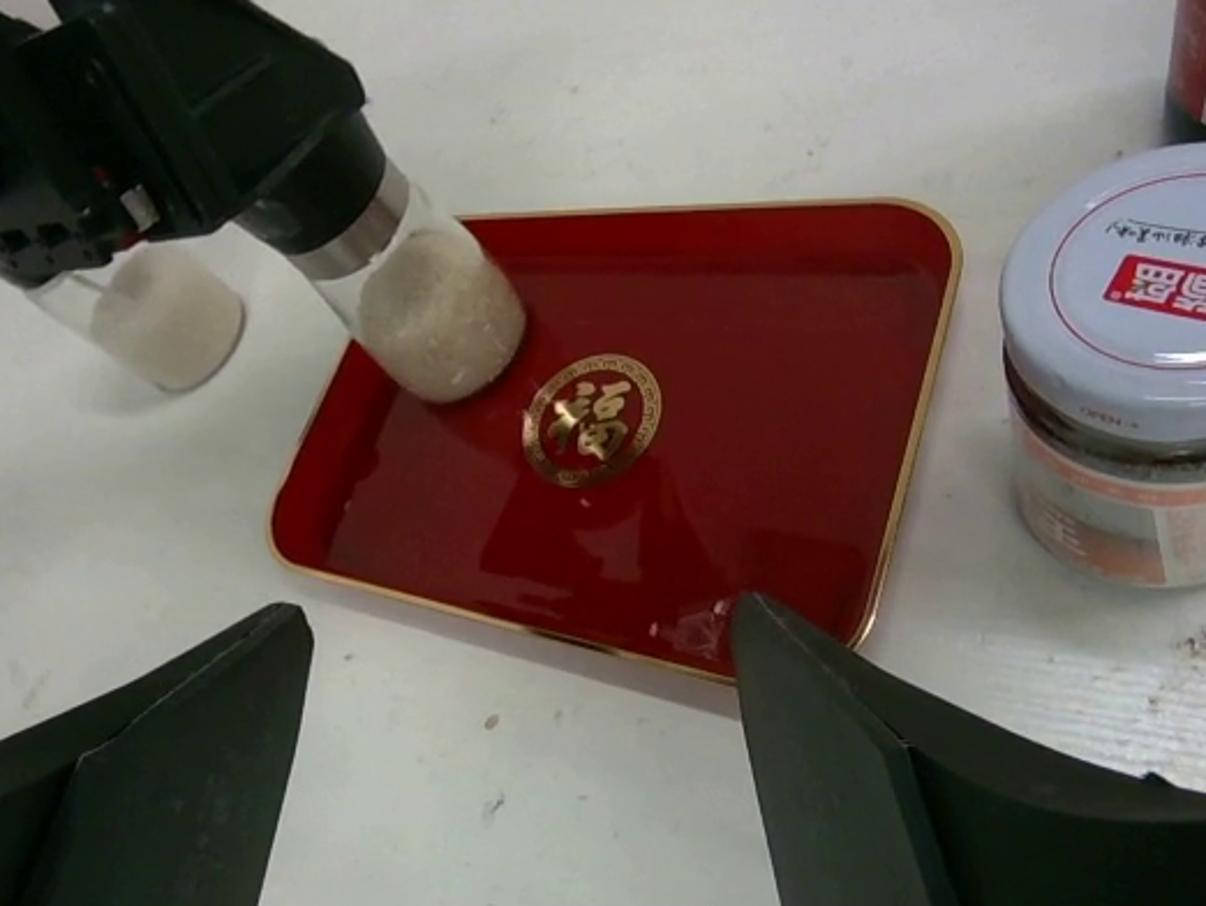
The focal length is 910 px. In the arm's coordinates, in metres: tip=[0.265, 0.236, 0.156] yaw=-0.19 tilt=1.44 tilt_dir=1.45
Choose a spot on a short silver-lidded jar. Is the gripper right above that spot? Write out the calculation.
Short silver-lidded jar: at (1147, 354)
Going straight down, the gripper lands at: (759, 794)
Gap right in the image: about 0.105 m
Gap up in the image: about 0.045 m
Image right, in the arm's axes = (cos(yaw), sin(yaw)) = (cos(-0.19), sin(-0.19)) = (0.982, -0.189)
Image up, in the arm's axes = (-sin(yaw), cos(yaw)) = (0.189, 0.982)
Move = gap right * image right + gap up * image up = 0.105 * (0.982, -0.189) + 0.045 * (0.189, 0.982) = (0.112, 0.024) m
Goal = tip + move = (0.265, 0.236) + (0.112, 0.024) = (0.377, 0.260) m
Length of the move = sqrt(0.112^2 + 0.024^2) = 0.115 m
Lined up (within 0.02 m)? 0.115 >= 0.02, so no
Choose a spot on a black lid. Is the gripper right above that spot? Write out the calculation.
Black lid: at (329, 188)
Going straight down, the gripper lands at: (759, 794)
Gap right in the image: about -0.078 m
Gap up in the image: about 0.166 m
Image right, in the arm's axes = (cos(yaw), sin(yaw)) = (cos(-0.19), sin(-0.19)) = (0.982, -0.189)
Image up, in the arm's axes = (-sin(yaw), cos(yaw)) = (0.189, 0.982)
Move = gap right * image right + gap up * image up = -0.078 * (0.982, -0.189) + 0.166 * (0.189, 0.982) = (-0.045, 0.178) m
Goal = tip + move = (0.265, 0.236) + (-0.045, 0.178) = (0.220, 0.414) m
Length of the move = sqrt((-0.045)^2 + 0.178^2) = 0.184 m
Lined up (within 0.02 m)? 0.184 >= 0.02, so no
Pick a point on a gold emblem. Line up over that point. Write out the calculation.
Gold emblem: at (592, 421)
Going straight down, the gripper lands at: (759, 794)
Gap right in the image: about -0.042 m
Gap up in the image: about 0.137 m
Image right, in the arm's axes = (cos(yaw), sin(yaw)) = (cos(-0.19), sin(-0.19)) = (0.982, -0.189)
Image up, in the arm's axes = (-sin(yaw), cos(yaw)) = (0.189, 0.982)
Move = gap right * image right + gap up * image up = -0.042 * (0.982, -0.189) + 0.137 * (0.189, 0.982) = (-0.015, 0.142) m
Goal = tip + move = (0.265, 0.236) + (-0.015, 0.142) = (0.250, 0.378) m
Length of the move = sqrt((-0.015)^2 + 0.142^2) = 0.143 m
Lined up to begin with (within 0.02 m)? 0.143 >= 0.02, so no
